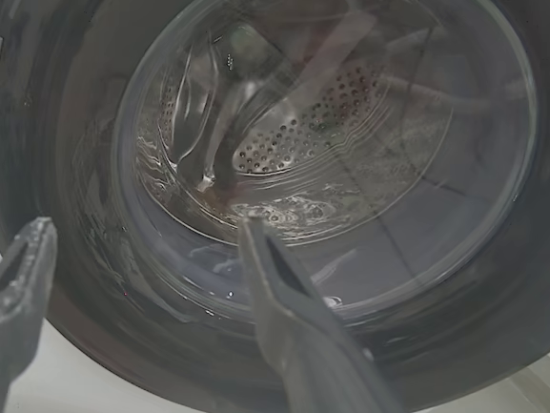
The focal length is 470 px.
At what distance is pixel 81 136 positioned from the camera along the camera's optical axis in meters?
0.33

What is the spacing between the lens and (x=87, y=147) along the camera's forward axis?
33.3cm

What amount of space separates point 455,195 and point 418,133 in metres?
0.06

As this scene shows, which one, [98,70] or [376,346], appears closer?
[98,70]

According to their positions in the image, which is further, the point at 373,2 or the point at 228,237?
the point at 228,237

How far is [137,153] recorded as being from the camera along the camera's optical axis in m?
0.38

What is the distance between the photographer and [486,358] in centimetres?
45.0

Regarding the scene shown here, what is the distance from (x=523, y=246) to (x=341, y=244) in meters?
0.14

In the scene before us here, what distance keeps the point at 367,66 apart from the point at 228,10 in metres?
0.12

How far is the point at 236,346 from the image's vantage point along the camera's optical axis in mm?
436

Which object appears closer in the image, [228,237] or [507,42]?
[507,42]

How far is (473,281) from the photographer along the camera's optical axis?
43.0 centimetres

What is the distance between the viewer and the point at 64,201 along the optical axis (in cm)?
34.3

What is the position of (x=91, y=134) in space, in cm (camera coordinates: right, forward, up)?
(-13.5, 33.0, 5.4)

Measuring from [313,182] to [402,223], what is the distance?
8.5 centimetres

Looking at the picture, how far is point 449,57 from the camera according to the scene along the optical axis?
1.199ft

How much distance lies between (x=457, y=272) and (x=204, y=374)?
9.27 inches

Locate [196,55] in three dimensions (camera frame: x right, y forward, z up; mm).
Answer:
(-61, 366, 119)

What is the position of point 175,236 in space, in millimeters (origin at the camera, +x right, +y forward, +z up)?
(-91, 429, -27)

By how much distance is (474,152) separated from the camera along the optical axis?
406 mm

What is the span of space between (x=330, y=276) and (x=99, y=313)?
0.22m
